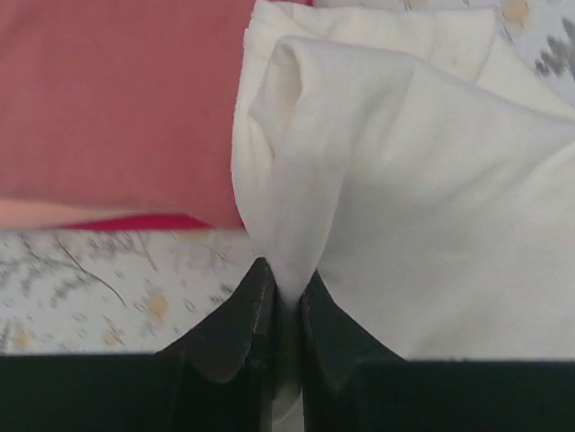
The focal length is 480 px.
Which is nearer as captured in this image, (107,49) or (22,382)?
(22,382)

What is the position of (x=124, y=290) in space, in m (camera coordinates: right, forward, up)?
(-0.108, 0.320, -0.049)

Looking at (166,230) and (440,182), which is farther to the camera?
(166,230)

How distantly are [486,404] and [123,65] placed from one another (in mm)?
263

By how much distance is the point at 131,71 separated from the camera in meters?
0.254

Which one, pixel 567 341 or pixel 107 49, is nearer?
pixel 567 341

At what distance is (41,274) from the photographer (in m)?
0.346

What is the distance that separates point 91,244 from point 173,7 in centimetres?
17.1

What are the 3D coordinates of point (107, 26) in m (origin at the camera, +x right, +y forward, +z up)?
(-0.098, 0.261, 0.103)

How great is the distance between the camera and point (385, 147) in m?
0.149

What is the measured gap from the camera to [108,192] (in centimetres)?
24.9

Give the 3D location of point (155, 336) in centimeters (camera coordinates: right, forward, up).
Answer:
(-8.5, 30.7, -7.7)

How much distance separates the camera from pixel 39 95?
0.266 meters

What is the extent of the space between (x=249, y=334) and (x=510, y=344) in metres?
0.149

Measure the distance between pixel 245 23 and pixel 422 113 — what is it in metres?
0.126

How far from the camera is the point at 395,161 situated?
0.499 feet

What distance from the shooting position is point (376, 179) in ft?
0.498

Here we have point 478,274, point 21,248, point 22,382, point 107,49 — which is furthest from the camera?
point 21,248

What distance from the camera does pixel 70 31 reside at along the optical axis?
10.43 inches

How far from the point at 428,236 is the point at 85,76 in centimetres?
20.2

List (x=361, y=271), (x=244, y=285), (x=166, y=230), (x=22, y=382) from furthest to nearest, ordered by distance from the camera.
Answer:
(x=166, y=230) → (x=361, y=271) → (x=244, y=285) → (x=22, y=382)

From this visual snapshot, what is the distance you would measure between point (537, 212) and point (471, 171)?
0.036 m

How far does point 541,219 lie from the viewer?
180mm
